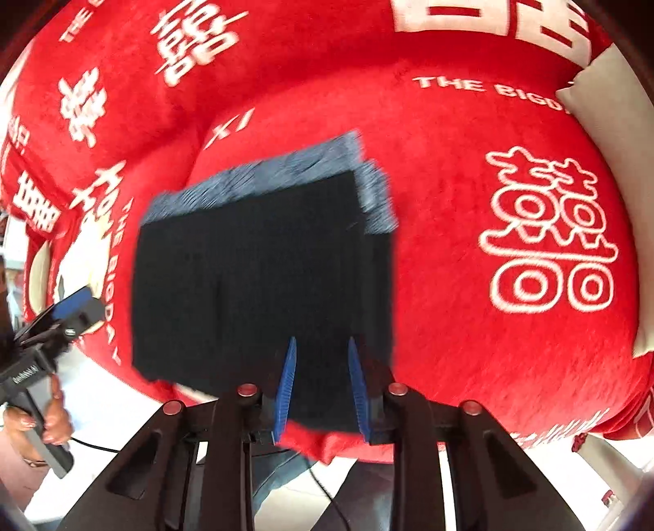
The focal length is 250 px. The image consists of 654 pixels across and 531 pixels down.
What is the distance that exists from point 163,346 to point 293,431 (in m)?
0.160

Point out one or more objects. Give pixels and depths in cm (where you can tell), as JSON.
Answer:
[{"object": "beige cushion", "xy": [613, 143]}, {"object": "pants", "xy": [254, 278], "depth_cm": 17.5}, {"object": "red cover", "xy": [470, 245], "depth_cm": 18.6}]

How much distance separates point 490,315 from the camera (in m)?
0.173

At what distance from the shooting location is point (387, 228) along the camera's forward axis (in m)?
0.149

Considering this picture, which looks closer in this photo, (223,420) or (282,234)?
(223,420)

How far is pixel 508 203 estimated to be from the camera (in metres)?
0.178

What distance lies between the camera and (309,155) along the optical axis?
148 mm

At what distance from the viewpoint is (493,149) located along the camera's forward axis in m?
0.191

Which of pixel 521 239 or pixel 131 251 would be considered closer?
pixel 521 239

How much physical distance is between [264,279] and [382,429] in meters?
0.129

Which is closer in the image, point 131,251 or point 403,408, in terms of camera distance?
point 403,408

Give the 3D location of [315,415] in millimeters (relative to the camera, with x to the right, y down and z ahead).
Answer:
(-5, 91, 149)

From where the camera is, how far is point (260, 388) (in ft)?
0.256

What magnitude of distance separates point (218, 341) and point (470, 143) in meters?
0.306

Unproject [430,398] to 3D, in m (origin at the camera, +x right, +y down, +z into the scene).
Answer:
(0.093, 0.103, 0.184)

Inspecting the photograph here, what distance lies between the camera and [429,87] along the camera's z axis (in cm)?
23.2

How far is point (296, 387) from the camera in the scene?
6.07 inches

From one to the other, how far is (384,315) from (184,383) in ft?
0.636
